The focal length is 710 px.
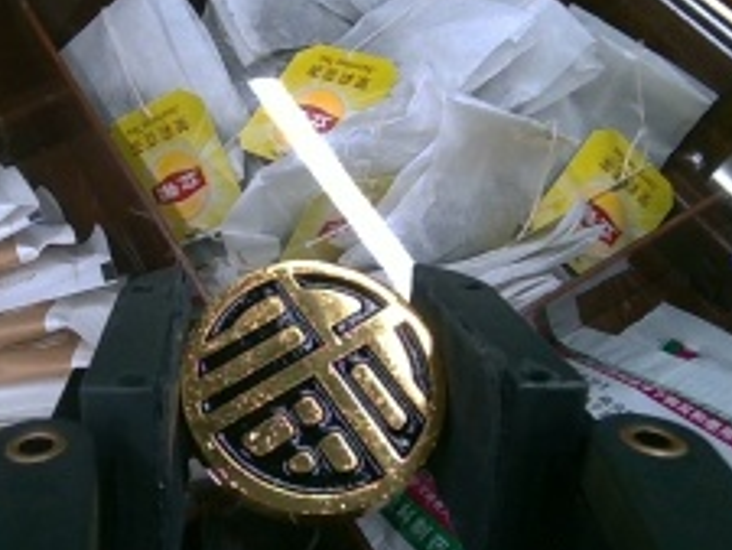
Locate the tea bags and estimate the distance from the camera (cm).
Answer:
(463, 128), 14.6 cm

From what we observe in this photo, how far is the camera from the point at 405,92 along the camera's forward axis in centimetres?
14.5

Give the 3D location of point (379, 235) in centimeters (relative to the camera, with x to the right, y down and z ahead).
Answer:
(0.2, -0.8, 14.3)

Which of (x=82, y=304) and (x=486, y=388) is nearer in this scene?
(x=486, y=388)

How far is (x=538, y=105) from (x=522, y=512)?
11.3 cm

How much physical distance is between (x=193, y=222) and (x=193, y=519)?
0.266 ft

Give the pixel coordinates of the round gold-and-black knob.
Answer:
(307, 385)

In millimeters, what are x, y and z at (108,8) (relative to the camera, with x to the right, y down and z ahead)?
(-63, -66, 165)

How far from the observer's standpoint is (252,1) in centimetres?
16.6

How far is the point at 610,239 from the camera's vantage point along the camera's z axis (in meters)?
0.161

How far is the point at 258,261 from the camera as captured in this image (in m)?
0.141

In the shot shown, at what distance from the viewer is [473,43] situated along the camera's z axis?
15.9 cm

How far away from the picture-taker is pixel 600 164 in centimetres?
17.3

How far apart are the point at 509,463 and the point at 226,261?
8.2 centimetres

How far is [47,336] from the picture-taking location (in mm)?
125

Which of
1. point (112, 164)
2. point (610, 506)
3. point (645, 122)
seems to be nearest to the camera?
point (610, 506)

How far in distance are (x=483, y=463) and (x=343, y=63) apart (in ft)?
0.353

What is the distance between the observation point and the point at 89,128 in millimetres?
166

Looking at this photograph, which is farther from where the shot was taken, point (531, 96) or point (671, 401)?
point (531, 96)
